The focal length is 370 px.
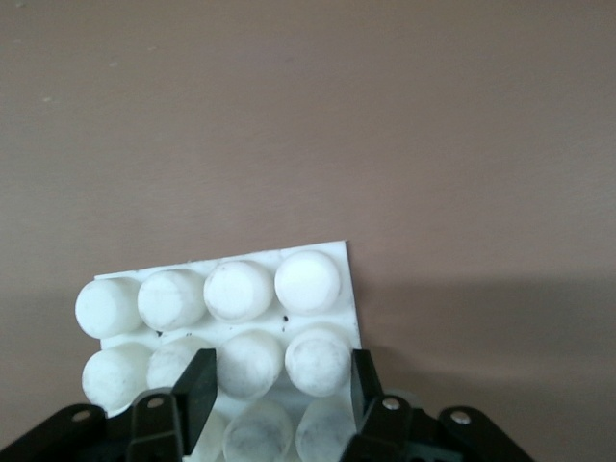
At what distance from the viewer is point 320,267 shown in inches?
5.82

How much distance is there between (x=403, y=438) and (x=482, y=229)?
0.329 feet

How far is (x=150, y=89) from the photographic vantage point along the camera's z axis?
0.197 meters

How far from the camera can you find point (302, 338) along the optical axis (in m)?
0.150

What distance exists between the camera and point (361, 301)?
0.171 m

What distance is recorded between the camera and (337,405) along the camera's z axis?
0.153m

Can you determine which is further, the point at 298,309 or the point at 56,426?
the point at 298,309

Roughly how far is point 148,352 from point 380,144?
0.145m

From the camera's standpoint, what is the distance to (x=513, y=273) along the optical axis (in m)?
0.160

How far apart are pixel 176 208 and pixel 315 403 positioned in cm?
11.5

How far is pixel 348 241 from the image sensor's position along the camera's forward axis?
0.570 feet

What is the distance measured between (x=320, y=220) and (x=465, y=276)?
6.9 centimetres

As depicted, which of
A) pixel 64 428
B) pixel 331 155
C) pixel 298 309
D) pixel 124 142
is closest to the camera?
pixel 64 428

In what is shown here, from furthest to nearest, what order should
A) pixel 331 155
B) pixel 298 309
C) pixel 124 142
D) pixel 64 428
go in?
pixel 124 142 > pixel 331 155 > pixel 298 309 > pixel 64 428

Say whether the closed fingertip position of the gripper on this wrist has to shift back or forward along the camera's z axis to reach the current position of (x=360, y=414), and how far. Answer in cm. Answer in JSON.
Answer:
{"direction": "back", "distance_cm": 3.7}

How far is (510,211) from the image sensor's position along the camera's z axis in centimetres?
16.2

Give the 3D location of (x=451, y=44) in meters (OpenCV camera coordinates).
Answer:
(0.065, -0.087, 0.171)

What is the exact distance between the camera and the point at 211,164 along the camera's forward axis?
0.188 meters

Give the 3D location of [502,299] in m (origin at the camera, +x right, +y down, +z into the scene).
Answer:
(0.083, 0.029, 0.160)

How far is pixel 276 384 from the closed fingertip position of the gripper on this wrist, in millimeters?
9

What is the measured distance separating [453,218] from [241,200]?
100mm

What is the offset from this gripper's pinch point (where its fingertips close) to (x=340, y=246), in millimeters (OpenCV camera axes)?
(24, -53, 1)

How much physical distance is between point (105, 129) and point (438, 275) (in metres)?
0.188

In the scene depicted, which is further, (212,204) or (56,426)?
(212,204)

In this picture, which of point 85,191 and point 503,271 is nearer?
point 503,271

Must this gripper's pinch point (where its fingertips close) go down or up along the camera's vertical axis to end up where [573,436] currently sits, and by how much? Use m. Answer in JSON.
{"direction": "down", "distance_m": 0.025}

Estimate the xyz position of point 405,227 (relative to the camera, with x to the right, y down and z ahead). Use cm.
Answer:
(4.3, -0.2, 17.0)
